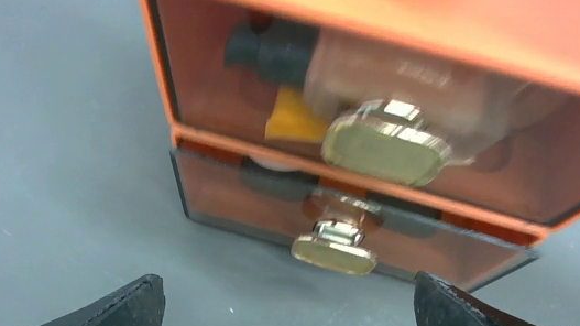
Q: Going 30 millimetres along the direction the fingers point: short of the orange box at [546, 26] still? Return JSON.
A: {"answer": true}
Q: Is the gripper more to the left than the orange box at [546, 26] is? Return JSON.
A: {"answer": true}
